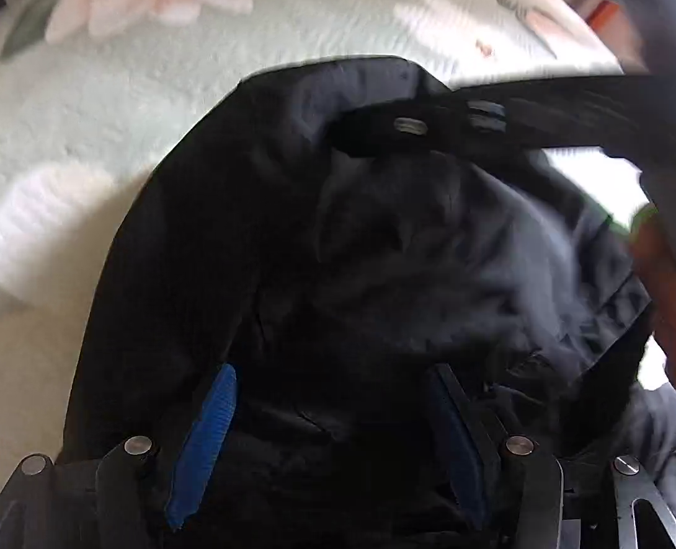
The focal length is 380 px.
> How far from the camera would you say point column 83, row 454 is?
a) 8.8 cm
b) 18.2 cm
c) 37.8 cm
a
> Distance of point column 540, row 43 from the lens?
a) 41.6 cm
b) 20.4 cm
a
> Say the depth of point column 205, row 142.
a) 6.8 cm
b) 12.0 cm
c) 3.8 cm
b
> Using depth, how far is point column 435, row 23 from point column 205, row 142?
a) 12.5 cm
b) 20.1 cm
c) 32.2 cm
c
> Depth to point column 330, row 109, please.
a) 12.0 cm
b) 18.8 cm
a
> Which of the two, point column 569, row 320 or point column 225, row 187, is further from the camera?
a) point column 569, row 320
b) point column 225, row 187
a
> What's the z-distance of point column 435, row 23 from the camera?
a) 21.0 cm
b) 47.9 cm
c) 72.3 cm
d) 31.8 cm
d
